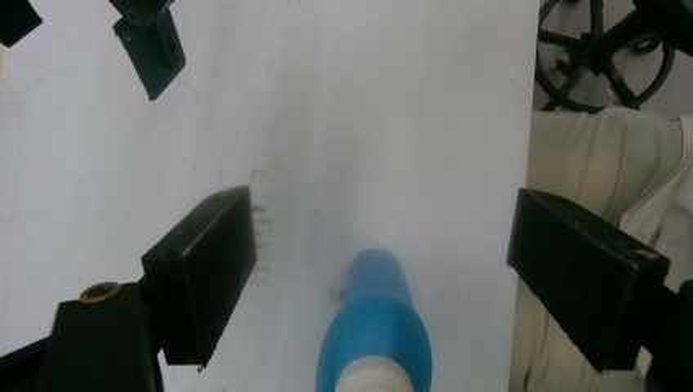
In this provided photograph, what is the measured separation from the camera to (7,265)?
1.114 ft

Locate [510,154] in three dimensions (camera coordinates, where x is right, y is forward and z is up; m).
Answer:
(0.145, 0.313, 0.037)

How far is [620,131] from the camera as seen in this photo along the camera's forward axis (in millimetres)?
402

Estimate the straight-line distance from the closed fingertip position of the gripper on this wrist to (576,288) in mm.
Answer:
56

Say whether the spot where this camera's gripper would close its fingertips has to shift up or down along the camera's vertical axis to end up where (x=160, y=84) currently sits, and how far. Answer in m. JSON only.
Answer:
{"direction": "up", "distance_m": 0.060}

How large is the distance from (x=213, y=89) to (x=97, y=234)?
177mm

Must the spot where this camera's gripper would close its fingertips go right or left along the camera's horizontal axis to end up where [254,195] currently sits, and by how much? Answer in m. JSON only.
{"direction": "left", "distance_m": 0.095}

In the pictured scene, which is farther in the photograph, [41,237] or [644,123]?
[644,123]

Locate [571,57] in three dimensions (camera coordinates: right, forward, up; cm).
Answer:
(57.2, 89.7, 35.3)

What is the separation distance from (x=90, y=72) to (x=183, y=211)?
162 mm

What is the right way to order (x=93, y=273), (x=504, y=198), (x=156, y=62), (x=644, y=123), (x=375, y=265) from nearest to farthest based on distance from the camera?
(x=156, y=62) < (x=375, y=265) < (x=504, y=198) < (x=93, y=273) < (x=644, y=123)

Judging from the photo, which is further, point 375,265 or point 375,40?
point 375,40

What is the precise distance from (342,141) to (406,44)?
104 millimetres

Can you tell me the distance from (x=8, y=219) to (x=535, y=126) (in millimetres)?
567

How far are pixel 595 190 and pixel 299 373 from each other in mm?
383

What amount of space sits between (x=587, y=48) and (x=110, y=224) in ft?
3.438

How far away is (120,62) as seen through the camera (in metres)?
0.335

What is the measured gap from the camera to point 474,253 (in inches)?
12.35

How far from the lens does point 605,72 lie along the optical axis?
2.914 ft

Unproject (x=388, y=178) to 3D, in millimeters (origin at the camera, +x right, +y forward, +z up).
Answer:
(37, 319, 16)

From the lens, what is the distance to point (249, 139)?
0.326 meters

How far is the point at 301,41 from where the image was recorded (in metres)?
0.324

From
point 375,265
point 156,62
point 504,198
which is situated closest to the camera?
point 156,62

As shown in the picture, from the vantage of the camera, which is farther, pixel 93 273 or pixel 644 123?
pixel 644 123

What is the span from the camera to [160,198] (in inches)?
13.02

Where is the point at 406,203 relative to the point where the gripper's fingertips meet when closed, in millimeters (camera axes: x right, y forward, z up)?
(43, 204, 1)

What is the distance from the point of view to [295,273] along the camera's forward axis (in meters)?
0.323
